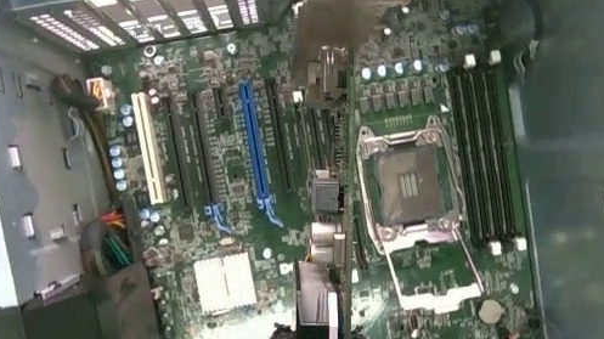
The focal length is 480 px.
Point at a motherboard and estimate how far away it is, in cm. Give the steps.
Pixel: (219, 145)
Edges: (130, 230), (512, 145)
Span in pixels = √((512 − 130)² + (230 − 145)²) = 391 px
Actual span ≈ 31.2 cm
Depth = focal length × actual span ÷ span in pixels = 480 × 31.2 ÷ 391 = 38.3 cm
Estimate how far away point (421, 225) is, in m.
0.385
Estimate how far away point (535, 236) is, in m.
0.381
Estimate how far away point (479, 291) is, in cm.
34.4
